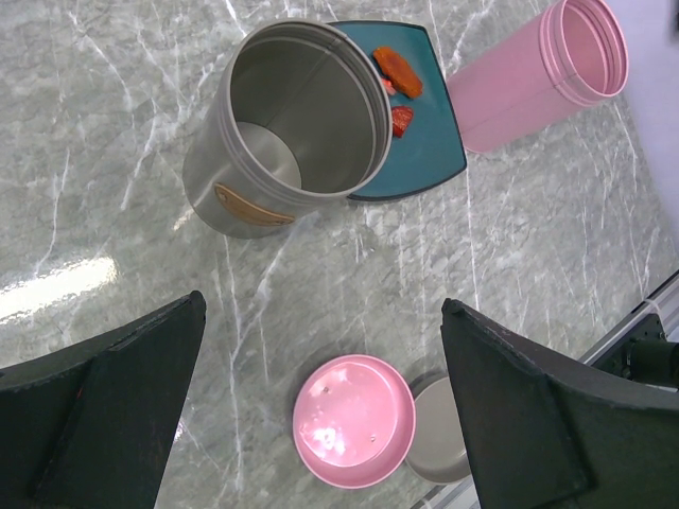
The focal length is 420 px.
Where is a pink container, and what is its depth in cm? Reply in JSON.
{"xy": [562, 64], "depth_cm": 38.1}
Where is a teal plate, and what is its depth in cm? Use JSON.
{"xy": [425, 158], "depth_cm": 45.2}
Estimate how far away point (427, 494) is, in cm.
42.4
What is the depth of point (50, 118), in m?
0.31
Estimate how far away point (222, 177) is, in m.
0.26
